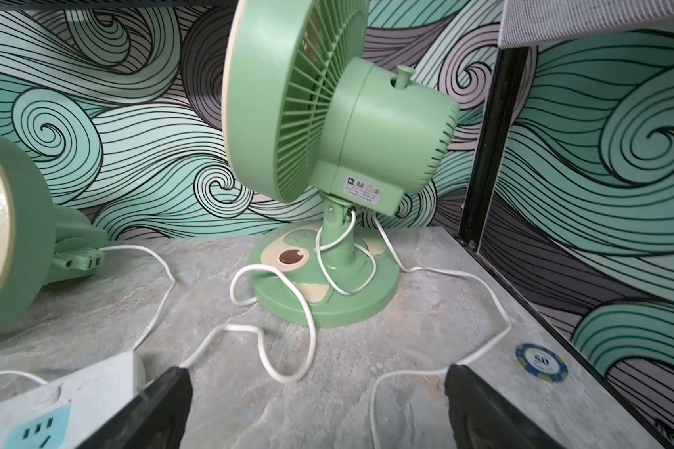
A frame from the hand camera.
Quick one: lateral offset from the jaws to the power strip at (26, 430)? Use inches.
8.5 inches to the left.
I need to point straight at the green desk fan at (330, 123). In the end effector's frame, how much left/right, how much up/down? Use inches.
0.6 inches to the right, 2.2 inches up.
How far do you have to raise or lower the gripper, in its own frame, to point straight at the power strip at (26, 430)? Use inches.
5.1 inches down.
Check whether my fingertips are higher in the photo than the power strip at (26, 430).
Yes.
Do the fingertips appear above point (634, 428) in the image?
Yes.
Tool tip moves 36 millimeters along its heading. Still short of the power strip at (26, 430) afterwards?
Yes.
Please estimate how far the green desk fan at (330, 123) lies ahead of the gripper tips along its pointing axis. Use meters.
About 0.207 meters.
